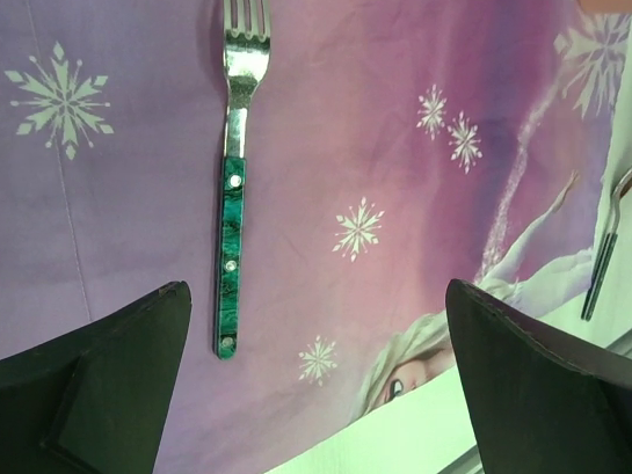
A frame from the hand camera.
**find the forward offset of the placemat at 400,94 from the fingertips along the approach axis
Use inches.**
6.9 in

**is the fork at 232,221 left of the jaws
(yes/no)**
yes

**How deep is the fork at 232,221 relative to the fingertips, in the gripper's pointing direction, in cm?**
7.8 cm

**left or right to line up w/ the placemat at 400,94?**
right

